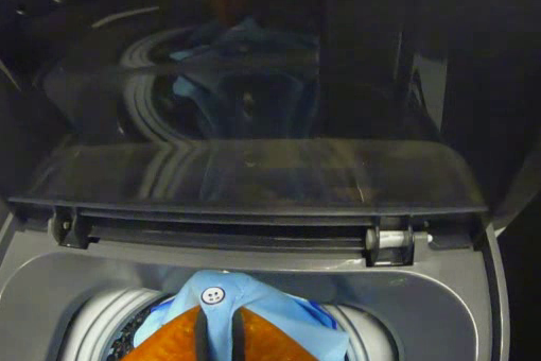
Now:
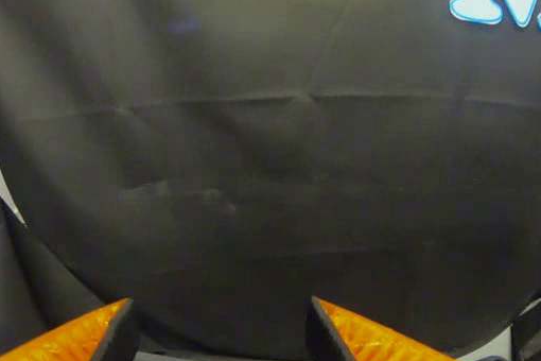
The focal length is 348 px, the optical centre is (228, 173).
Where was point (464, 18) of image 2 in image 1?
out of view
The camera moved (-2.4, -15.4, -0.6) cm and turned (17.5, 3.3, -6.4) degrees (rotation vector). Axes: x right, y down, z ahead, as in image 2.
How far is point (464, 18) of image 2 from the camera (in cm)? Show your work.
Match in image 1: out of view, so can't triangulate
Depth ≈ 47.7 cm
